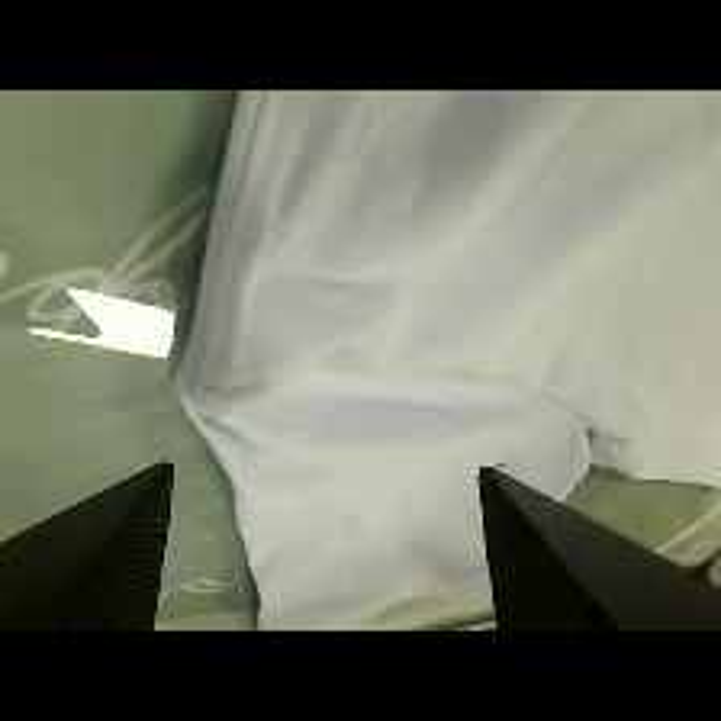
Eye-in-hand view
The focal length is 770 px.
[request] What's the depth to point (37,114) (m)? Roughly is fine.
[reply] 0.13 m
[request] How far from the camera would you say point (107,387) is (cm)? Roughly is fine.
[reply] 18 cm
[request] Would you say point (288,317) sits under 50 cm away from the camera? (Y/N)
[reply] Y
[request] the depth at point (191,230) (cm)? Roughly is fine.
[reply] 17 cm
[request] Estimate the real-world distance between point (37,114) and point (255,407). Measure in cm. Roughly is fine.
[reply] 10 cm
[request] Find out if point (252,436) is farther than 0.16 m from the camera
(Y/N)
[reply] Y
